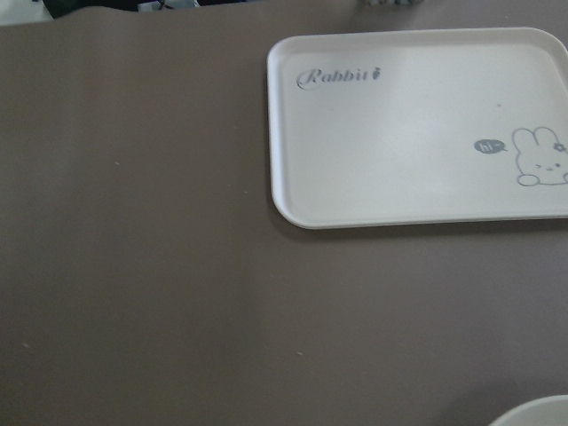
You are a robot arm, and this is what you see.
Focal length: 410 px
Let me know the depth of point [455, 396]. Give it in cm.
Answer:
The z-distance from the camera to point [455, 396] is 29.1 centimetres.
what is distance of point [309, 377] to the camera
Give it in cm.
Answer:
From where the picture was taken, point [309, 377] is about 30.0 centimetres away.
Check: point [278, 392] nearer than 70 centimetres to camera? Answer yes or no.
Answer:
Yes.
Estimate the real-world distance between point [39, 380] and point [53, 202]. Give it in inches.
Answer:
The real-world distance between point [39, 380] and point [53, 202] is approximately 6.0 inches.
